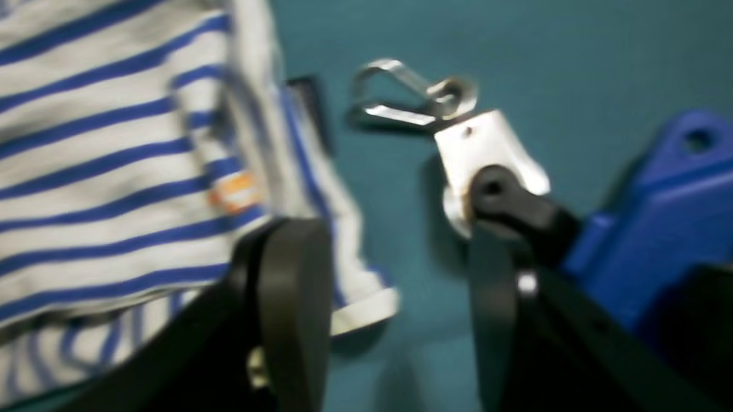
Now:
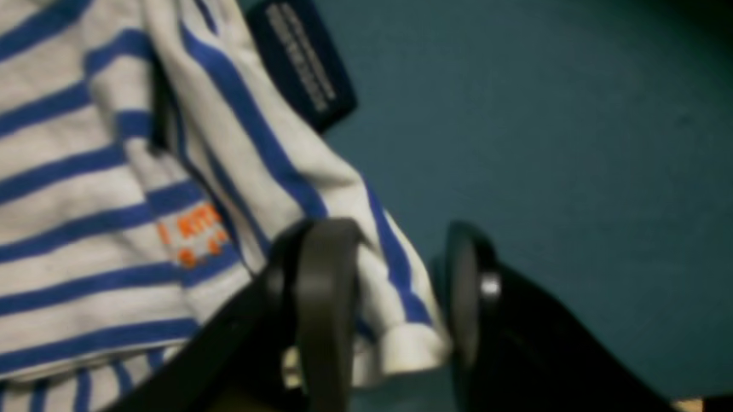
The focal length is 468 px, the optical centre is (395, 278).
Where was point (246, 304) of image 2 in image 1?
on the gripper
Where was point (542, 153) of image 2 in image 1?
out of view
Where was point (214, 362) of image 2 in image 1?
on the gripper
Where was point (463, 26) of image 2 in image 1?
out of view
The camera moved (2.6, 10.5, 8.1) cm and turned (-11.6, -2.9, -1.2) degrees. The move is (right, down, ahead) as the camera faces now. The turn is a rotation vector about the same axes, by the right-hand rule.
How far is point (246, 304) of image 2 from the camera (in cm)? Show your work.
Match in image 1: it moves with the camera, so can't triangulate
Depth ≈ 8.5 cm
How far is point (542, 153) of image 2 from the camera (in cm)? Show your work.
Match in image 1: out of view, so can't triangulate
Depth ≈ 11.7 cm
